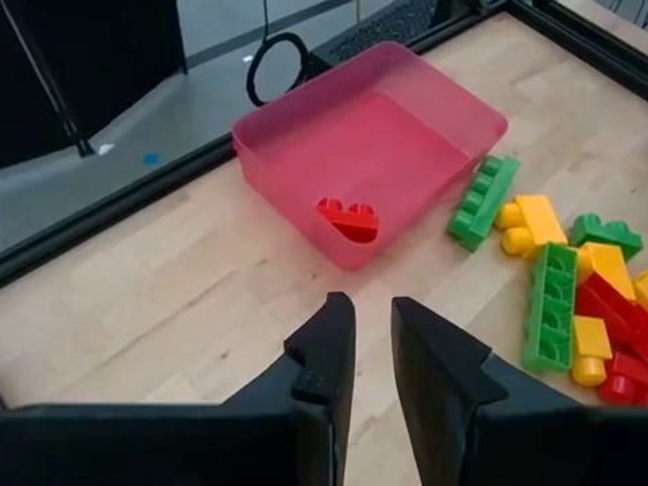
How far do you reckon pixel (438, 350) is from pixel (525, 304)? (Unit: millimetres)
It's about 403 millimetres.
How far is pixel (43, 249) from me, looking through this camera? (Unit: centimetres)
39.3 centimetres.
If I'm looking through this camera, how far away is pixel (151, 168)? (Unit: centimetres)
I'd say 160.2 centimetres.
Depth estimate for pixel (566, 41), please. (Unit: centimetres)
The depth is 68.2 centimetres.
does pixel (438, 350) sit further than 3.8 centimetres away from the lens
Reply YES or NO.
YES
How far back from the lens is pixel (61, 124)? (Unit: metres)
Pixel (61, 124) sits about 1.490 metres away.
